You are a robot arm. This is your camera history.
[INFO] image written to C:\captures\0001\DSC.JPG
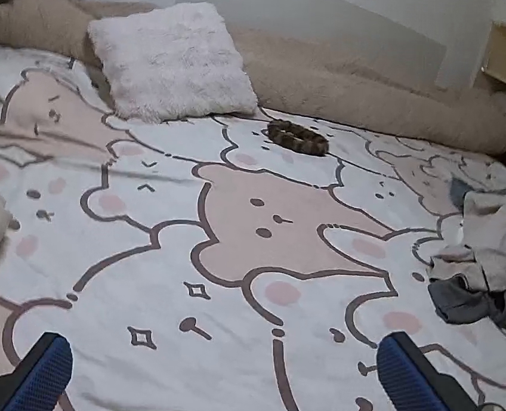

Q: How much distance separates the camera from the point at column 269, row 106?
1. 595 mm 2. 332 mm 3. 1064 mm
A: 3. 1064 mm
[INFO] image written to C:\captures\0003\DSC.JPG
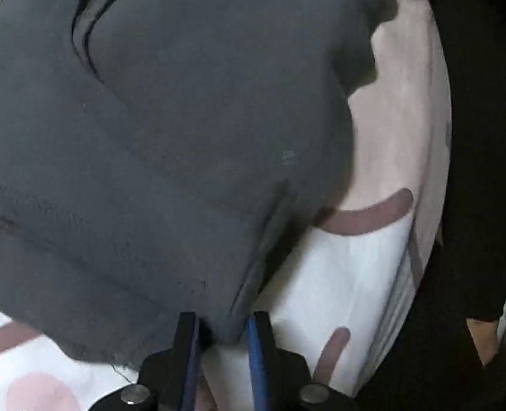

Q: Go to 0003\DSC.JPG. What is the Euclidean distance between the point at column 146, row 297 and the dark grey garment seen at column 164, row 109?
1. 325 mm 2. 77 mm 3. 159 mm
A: 2. 77 mm
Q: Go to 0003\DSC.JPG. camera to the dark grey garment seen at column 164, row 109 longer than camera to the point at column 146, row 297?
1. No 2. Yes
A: 2. Yes
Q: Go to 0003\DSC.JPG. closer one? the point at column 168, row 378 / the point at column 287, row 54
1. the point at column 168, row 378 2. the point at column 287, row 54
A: 1. the point at column 168, row 378
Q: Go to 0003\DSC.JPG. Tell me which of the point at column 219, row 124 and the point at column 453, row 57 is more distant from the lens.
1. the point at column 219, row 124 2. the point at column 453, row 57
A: 2. the point at column 453, row 57
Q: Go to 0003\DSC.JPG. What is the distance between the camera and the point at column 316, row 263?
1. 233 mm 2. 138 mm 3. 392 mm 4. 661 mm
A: 2. 138 mm
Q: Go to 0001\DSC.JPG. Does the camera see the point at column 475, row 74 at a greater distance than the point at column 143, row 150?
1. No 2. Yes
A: 2. Yes
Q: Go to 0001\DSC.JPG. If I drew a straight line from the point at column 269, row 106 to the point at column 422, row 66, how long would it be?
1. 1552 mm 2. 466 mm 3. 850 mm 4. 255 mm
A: 3. 850 mm
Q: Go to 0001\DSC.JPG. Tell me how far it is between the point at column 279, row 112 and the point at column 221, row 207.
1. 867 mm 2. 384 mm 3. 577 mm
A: 3. 577 mm
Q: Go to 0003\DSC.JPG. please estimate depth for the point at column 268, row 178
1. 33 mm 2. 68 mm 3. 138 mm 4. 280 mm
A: 3. 138 mm
